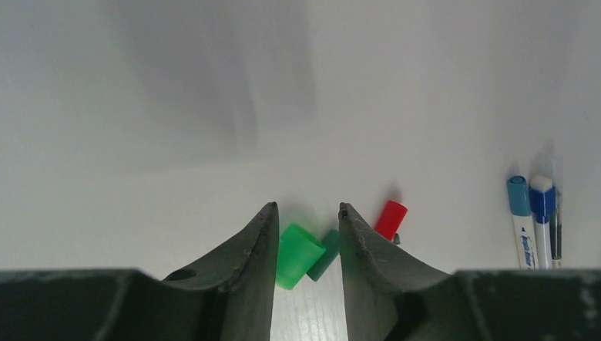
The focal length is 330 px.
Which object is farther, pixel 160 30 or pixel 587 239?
pixel 587 239

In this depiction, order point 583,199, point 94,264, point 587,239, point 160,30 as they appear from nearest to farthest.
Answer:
point 160,30 → point 94,264 → point 583,199 → point 587,239

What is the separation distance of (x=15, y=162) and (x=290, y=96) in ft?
0.384

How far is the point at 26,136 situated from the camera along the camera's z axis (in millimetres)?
134

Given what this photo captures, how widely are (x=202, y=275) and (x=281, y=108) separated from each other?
106mm

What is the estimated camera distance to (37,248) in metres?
0.148

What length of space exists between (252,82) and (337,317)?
0.160m

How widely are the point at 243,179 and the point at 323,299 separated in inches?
3.87

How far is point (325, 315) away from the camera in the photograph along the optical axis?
0.215 meters

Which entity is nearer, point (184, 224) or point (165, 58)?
point (165, 58)

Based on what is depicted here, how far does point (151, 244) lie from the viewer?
6.43 inches

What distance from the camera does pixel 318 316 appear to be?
0.214 meters

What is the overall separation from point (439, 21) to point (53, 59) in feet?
0.594

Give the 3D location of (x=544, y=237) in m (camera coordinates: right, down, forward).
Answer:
(0.194, 0.053, 0.254)

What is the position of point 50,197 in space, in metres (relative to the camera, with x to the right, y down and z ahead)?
(-0.106, 0.011, 0.143)

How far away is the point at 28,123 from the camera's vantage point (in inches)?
5.21

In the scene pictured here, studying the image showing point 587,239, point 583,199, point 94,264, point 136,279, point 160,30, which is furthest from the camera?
point 587,239

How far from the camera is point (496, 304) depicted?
31mm

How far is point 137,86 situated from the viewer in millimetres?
140

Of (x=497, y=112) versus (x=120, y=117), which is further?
(x=497, y=112)

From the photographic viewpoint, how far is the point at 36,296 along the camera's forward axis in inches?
1.32

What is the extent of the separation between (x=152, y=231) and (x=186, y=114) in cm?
5.9

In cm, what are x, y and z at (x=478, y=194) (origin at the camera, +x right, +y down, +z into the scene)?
(12.5, 1.7, 22.7)
